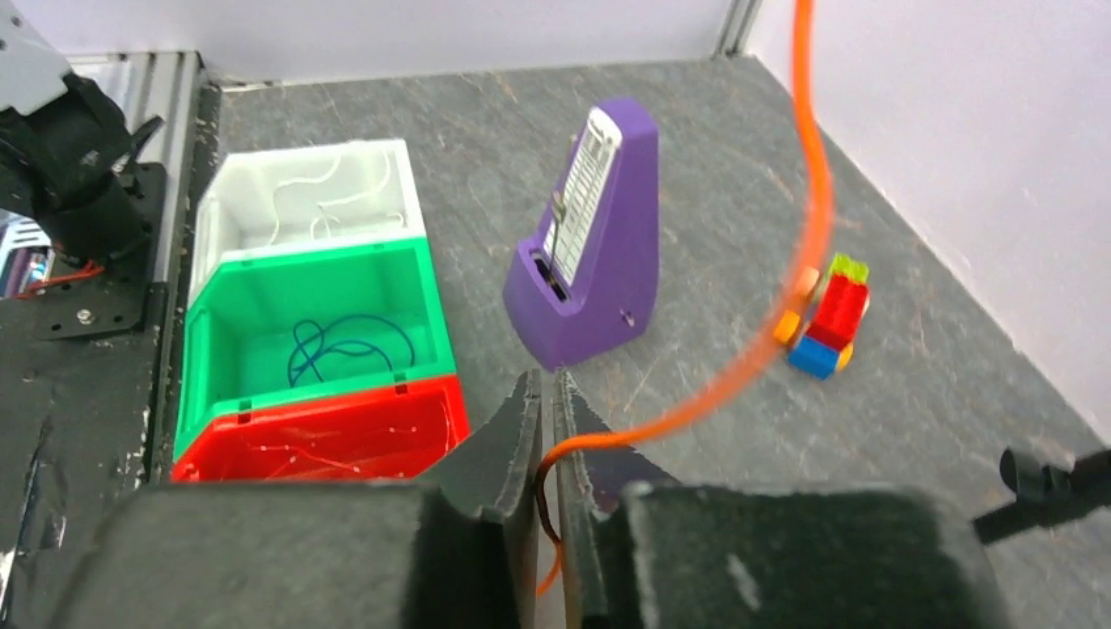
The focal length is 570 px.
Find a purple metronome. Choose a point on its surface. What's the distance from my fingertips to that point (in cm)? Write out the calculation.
Where the fingertips would meet: pixel (547, 381), depth: about 14.9 cm
Purple metronome: pixel (584, 267), depth: about 40.0 cm
Forward = object depth - fingertip depth = 40.0 - 14.9 = 25.1 cm
Right of the fingertips: about 2.4 cm
Down from the fingertips: about -5.1 cm
Straight-line distance = sqrt(forward^2 + right^2 + down^2) = sqrt(25.1^2 + 2.4^2 + (-5.1)^2) = 25.7 cm
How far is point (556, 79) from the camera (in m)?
0.715
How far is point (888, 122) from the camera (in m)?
0.633
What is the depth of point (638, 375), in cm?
46.6
